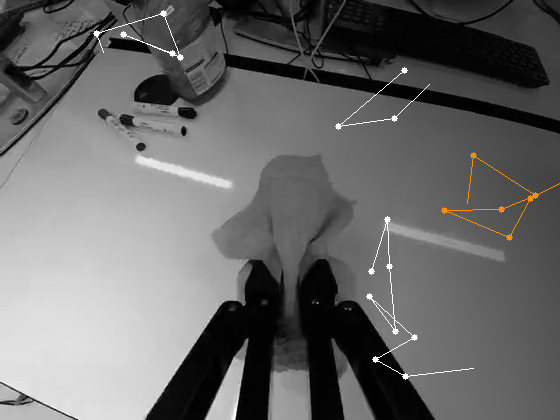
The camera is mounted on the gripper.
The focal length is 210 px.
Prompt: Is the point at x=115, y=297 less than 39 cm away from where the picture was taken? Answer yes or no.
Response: yes

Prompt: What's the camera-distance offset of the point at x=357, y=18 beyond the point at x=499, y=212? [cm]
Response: 7.9

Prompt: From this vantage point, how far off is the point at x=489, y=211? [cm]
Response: 31.3

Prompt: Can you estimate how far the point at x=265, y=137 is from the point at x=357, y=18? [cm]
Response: 30.0

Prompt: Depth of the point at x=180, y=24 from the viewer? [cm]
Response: 27.6

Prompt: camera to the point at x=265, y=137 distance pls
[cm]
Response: 35.6

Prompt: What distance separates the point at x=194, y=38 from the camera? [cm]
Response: 29.8

